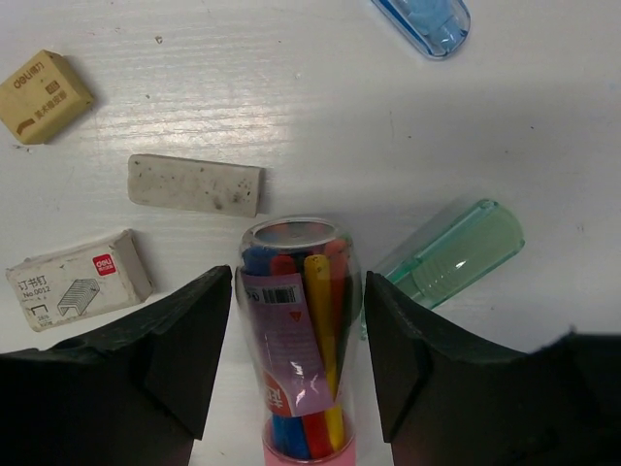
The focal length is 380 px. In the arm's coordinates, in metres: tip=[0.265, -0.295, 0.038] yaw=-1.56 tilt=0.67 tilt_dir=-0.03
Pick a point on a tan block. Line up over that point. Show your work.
Tan block: pixel (44, 96)
Spot straight below the gripper: (294, 279)
Error right in the image ≈ -0.097 m
Error up in the image ≈ 0.069 m
Image right, in the arm's axes = (cos(yaw), sin(yaw)) = (cos(-1.56), sin(-1.56)) = (0.011, -1.000)
Image up, in the arm's axes = (-sin(yaw), cos(yaw)) = (1.000, 0.011)
Move = error right × image right + error up × image up = -0.097 × (0.011, -1.000) + 0.069 × (1.000, 0.011) = (0.068, 0.098) m
Target = tip + move = (0.265, -0.295) + (0.068, 0.098) = (0.333, -0.197) m
Distance to move = √(0.068² + 0.098²) = 0.119 m
Already lined up (within 0.02 m)? 0.119 ≥ 0.02, so no
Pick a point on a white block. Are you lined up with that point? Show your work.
White block: pixel (93, 279)
Spot straight below the gripper: (294, 279)
Error right in the image ≈ -0.085 m
Error up in the image ≈ -0.004 m
Image right, in the arm's axes = (cos(yaw), sin(yaw)) = (cos(-1.56), sin(-1.56)) = (0.011, -1.000)
Image up, in the arm's axes = (-sin(yaw), cos(yaw)) = (1.000, 0.011)
Move = error right × image right + error up × image up = -0.085 × (0.011, -1.000) + (-0.004) × (1.000, 0.011) = (-0.005, 0.085) m
Target = tip + move = (0.265, -0.295) + (-0.005, 0.085) = (0.260, -0.210) m
Distance to move = √((-0.005)² + 0.085²) = 0.085 m
Lined up (within 0.02 m)? 0.085 ≥ 0.02, so no
